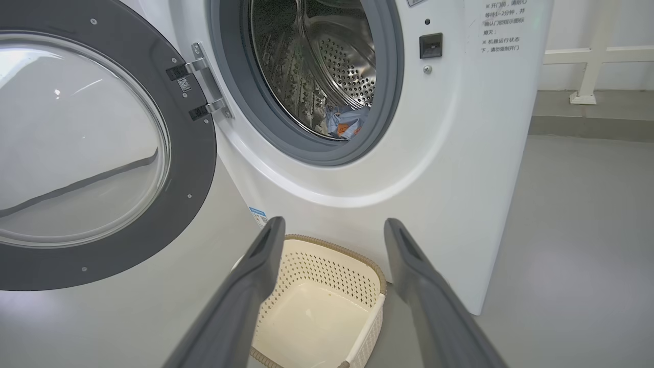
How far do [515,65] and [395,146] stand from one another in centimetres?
15.7

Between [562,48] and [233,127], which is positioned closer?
[233,127]

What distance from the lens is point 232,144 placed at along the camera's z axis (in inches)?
21.04

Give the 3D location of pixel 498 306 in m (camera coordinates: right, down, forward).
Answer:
(0.318, 0.224, 0.451)

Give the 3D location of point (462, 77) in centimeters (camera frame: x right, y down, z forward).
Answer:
(12.9, -10.2, 23.3)

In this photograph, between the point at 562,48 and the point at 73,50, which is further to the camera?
the point at 562,48

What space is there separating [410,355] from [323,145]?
15.50 inches

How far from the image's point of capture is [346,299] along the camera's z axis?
0.54m

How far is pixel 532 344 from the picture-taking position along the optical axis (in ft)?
1.28

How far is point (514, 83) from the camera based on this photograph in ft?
0.69

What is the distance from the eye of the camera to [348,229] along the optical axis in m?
0.48

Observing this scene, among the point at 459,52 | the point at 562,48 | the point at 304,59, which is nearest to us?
the point at 459,52

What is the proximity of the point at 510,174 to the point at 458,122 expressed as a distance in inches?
2.99

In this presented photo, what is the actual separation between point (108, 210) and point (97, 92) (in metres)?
0.20

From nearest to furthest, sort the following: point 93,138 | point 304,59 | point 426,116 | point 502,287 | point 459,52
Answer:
1. point 459,52
2. point 426,116
3. point 93,138
4. point 502,287
5. point 304,59

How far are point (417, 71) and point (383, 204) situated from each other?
0.642 ft

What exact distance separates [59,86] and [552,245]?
36.54 inches

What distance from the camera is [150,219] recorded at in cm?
46.7

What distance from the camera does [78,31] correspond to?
0.32 m

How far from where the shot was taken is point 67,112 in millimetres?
351

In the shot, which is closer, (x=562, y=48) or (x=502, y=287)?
(x=502, y=287)

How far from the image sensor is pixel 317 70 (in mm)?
636

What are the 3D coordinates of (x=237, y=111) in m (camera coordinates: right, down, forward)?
(-0.169, -0.140, 0.476)
